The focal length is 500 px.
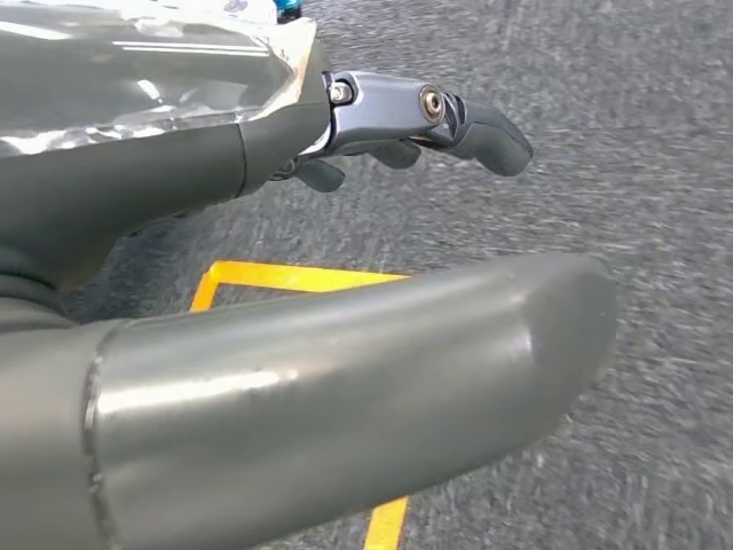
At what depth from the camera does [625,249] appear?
1.355 feet

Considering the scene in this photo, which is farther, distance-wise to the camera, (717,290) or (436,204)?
(436,204)

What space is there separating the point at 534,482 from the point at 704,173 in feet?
0.999

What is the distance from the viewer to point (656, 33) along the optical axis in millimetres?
483

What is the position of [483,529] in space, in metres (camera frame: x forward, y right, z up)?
(0.375, 0.092, -0.199)

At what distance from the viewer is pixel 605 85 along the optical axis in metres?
0.483

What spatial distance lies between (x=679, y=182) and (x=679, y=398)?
19.0cm

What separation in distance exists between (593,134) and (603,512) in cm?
33.9

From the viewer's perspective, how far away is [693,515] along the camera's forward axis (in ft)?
1.060

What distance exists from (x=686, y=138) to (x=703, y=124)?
20mm

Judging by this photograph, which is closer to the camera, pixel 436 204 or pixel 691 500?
pixel 691 500

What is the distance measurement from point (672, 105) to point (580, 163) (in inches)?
4.00

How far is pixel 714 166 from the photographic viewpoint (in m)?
0.407

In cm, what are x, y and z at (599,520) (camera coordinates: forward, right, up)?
(34.5, 17.1, -18.1)

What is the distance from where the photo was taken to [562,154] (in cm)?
47.3

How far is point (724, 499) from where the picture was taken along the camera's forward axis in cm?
31.9

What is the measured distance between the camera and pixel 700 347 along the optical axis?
0.360 meters

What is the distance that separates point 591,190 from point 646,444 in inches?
8.93

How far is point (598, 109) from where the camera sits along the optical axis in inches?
18.74

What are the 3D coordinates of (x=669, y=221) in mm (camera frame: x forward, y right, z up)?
(406, 263, 46)
